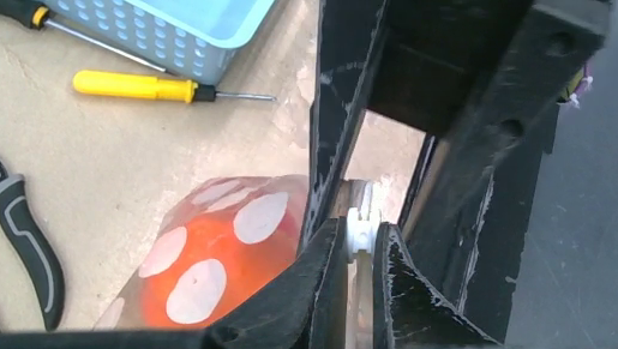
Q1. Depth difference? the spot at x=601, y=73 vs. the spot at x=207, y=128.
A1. 13.9 centimeters.

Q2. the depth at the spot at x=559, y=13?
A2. 11.9 centimeters.

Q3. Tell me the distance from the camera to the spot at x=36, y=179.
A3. 38.5 centimeters.

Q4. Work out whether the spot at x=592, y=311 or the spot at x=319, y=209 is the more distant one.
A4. The spot at x=592, y=311.

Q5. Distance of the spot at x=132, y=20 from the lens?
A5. 37.8 centimeters.

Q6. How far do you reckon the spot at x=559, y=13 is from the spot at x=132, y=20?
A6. 32.4 centimeters.

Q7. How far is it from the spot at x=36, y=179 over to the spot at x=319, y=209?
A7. 28.6 centimeters.

